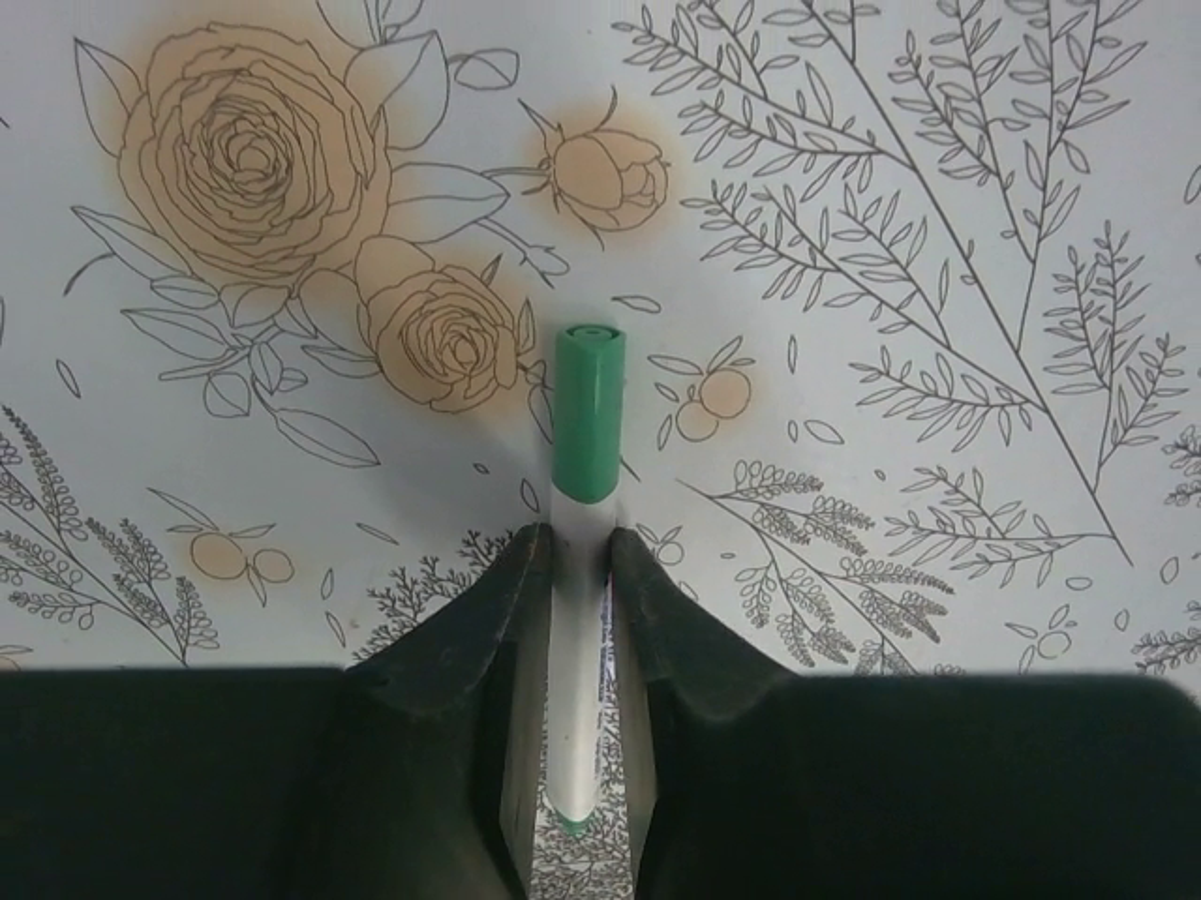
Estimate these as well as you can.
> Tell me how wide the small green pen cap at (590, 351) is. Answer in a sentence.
The width across the small green pen cap at (590, 351) works out to 1.2 centimeters.
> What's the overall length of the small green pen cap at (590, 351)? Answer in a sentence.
The physical length of the small green pen cap at (590, 351) comes to roughly 3.3 centimeters.
